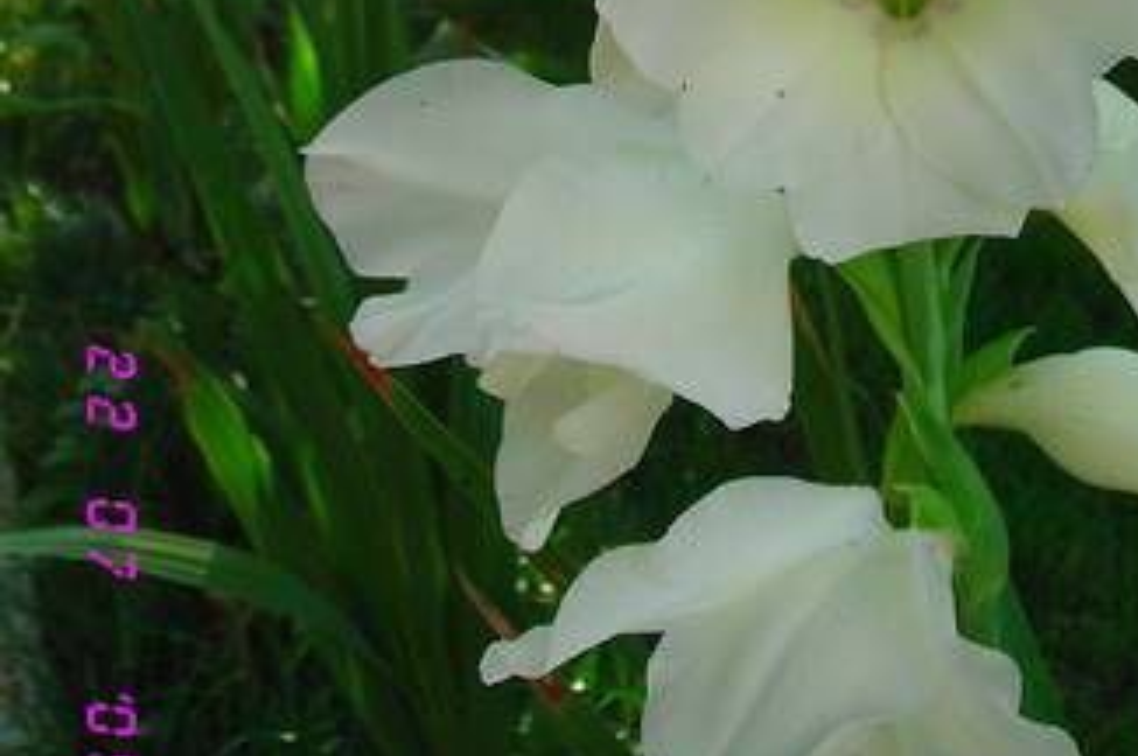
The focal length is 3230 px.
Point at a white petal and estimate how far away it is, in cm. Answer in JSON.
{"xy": [695, 568], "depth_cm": 48.7}
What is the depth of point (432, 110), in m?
0.520
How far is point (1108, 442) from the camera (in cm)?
53.2
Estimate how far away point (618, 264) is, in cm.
48.7
